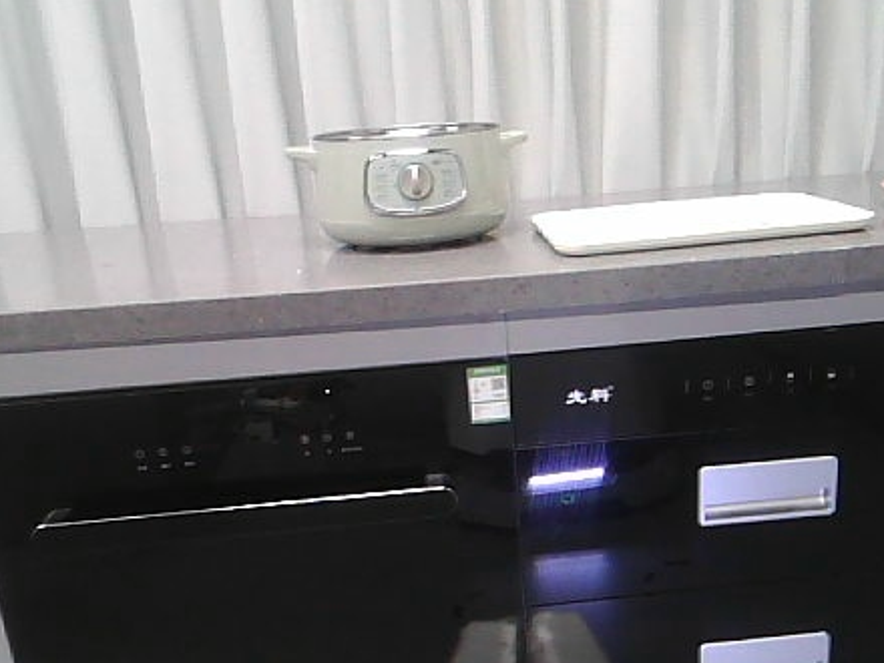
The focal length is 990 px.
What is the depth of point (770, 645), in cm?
125.0
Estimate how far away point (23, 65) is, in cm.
154.7
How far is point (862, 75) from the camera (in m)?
1.70
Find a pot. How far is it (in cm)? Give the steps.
Location: (406, 183)
Edge pixels: (317, 192), (507, 178)
Size in pixels = sqrt((507 - 317)^2 + (192 - 178)^2) = 191 px
True size ≈ 23.4 cm
Depth = focal length * true size / size in pixels = 990 * 23.4 / 191 = 121.3 cm
